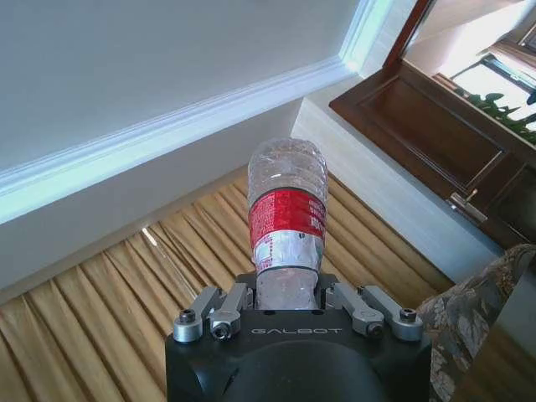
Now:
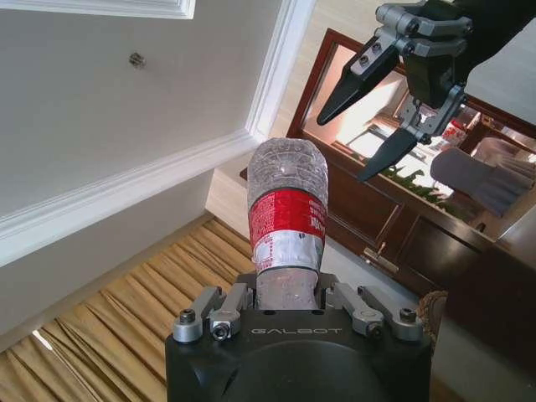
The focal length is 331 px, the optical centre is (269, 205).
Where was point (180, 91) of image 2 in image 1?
[277, 13]
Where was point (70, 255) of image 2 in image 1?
[173, 169]
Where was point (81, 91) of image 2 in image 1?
[187, 13]
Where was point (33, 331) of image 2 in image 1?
[143, 228]
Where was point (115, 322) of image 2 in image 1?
[204, 231]
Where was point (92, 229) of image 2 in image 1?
[191, 147]
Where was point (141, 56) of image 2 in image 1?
out of view
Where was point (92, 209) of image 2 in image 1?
[191, 129]
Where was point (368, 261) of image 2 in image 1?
[453, 207]
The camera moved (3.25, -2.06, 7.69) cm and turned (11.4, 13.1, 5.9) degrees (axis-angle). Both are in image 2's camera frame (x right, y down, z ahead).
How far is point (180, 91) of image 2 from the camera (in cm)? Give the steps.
Match in image 1: (277, 13)
Lens distortion: small
With the camera's turn undone = (277, 13) rotated by (-11.4, -13.1, -5.9) degrees = (187, 93)
Disparity in x = 187 - 180 = 7 px, too small to triangulate
Depth ~ 214.3 cm
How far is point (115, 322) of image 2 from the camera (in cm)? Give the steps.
Match in image 1: (204, 231)
Lens distortion: small
With the camera's turn undone = (204, 231) rotated by (-11.4, -13.1, -5.9) degrees = (123, 316)
Disparity in x = 123 - 115 = 8 px, too small to triangulate
Depth ~ 226.8 cm
